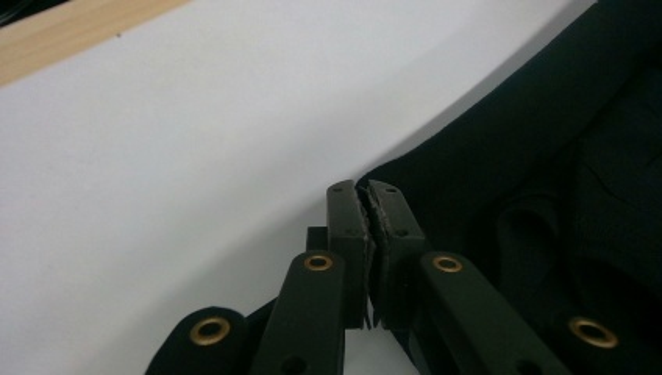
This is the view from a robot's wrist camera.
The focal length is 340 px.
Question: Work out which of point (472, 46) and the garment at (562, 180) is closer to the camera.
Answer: garment at (562, 180)

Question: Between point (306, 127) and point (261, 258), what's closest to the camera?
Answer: point (261, 258)

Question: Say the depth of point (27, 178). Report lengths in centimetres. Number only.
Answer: 19.7

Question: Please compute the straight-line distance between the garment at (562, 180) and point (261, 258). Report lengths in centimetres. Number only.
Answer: 18.5

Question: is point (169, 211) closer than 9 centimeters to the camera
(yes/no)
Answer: No.

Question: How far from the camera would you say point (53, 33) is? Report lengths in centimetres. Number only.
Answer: 28.2

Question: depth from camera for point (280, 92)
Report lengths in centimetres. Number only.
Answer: 23.1

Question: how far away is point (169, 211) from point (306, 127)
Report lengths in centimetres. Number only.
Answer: 9.6

